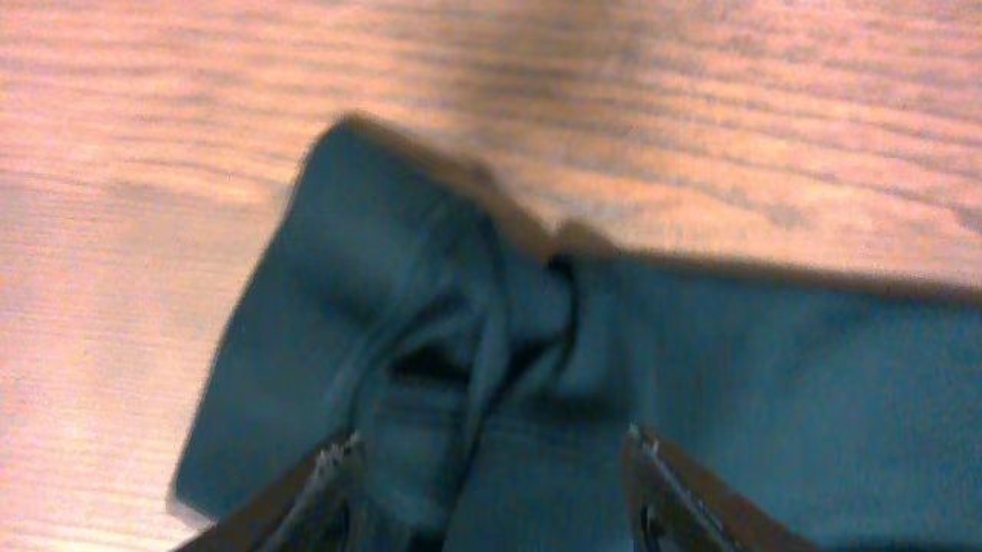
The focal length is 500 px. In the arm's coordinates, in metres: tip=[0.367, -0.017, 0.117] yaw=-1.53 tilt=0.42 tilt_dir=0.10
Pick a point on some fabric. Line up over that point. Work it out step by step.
Fabric: pixel (488, 359)
Where the gripper would land: (500, 349)
Offset right in the image ≈ -0.004 m
Offset up in the image ≈ -0.005 m
Image right, in the arm's axes = (cos(yaw), sin(yaw)) = (cos(-1.53), sin(-1.53)) = (0.041, -0.999)
Image up, in the arm's axes = (-sin(yaw), cos(yaw)) = (0.999, 0.041)
Move = offset right × image right + offset up × image up = -0.004 × (0.041, -0.999) + (-0.005) × (0.999, 0.041) = (-0.005, 0.004) m
Goal = tip + move = (0.367, -0.017) + (-0.005, 0.004) = (0.362, -0.013) m
Distance to move = √((-0.005)² + 0.004²) = 0.006 m
Lined up before moving (within 0.02 m)? 0.006 < 0.02, so yes
